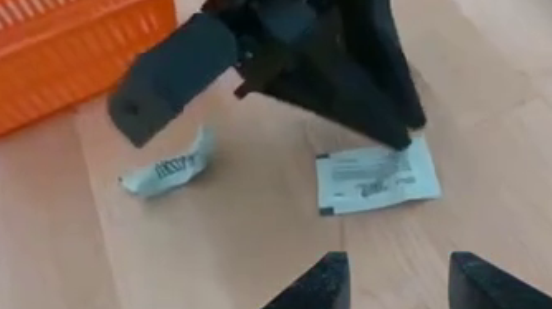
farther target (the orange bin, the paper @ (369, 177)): the orange bin
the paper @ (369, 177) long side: 0.060 metres
